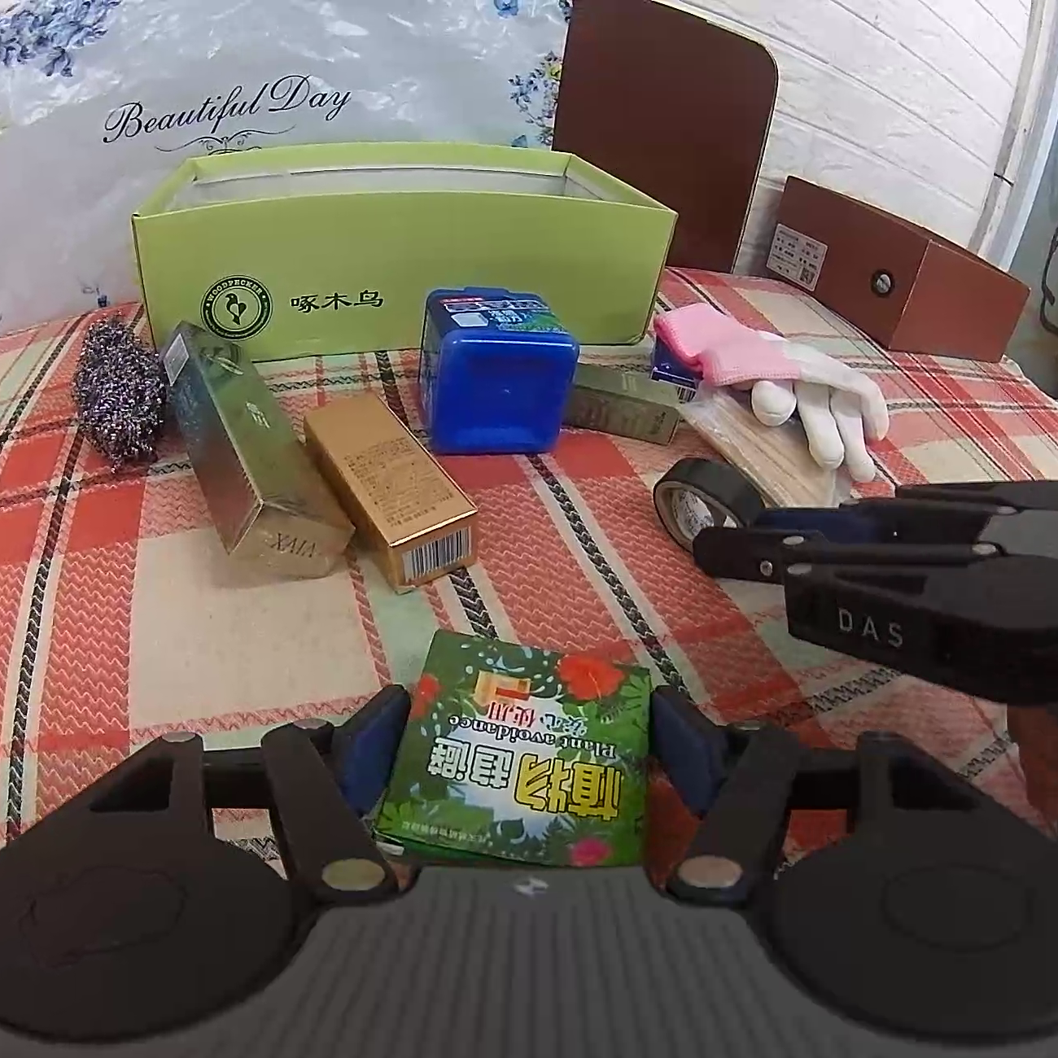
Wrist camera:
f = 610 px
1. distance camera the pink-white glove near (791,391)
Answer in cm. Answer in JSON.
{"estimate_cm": 28.1}
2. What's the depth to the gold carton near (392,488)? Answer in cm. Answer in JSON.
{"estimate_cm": 19.0}
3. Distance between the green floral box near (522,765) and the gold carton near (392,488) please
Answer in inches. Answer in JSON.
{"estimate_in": 3.9}
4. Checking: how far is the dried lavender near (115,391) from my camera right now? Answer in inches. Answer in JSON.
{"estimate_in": 7.8}
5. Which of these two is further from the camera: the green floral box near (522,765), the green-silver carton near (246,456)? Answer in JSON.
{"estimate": "green-silver carton"}
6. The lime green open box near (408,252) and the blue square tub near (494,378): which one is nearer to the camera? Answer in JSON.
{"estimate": "blue square tub"}
